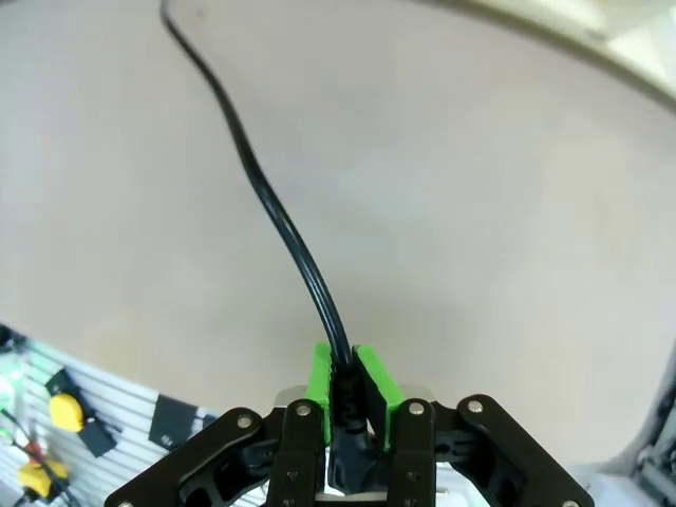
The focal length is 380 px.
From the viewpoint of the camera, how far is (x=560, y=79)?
0.958 feet

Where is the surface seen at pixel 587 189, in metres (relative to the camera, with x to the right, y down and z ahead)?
(0.234, -0.068, 0.303)

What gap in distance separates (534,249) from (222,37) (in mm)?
337

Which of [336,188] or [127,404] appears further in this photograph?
[127,404]

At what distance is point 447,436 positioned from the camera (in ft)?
0.32

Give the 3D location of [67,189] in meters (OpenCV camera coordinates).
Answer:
(-0.268, -0.071, 0.306)

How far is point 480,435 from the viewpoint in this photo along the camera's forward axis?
0.09 m

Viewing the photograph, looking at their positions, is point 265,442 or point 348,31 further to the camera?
point 348,31

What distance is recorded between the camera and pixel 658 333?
318 millimetres

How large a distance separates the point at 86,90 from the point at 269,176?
0.22 m

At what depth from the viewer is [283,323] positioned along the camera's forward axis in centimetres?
31.8

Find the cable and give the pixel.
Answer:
(277, 216)

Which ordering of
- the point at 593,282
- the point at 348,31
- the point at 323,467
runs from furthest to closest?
the point at 593,282 > the point at 348,31 > the point at 323,467

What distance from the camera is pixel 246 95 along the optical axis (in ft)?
0.97

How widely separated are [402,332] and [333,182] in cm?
13.8

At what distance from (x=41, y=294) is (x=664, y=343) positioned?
2.280ft

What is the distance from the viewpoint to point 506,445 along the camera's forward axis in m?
0.08

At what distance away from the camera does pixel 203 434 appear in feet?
0.31
